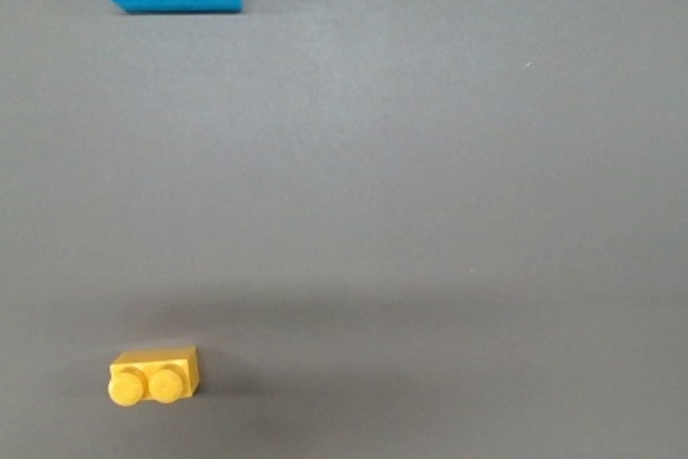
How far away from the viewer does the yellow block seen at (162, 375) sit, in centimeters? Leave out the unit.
49.6
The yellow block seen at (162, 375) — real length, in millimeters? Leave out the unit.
68
